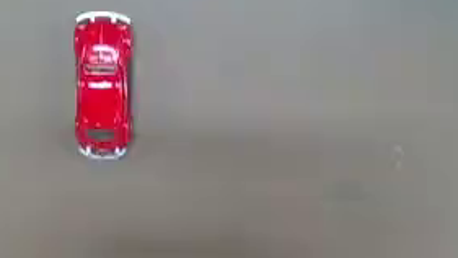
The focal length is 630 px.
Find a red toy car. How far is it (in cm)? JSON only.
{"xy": [103, 40], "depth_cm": 49.2}
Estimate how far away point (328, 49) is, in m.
0.510
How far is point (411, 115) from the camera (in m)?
0.524
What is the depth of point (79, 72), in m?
0.494
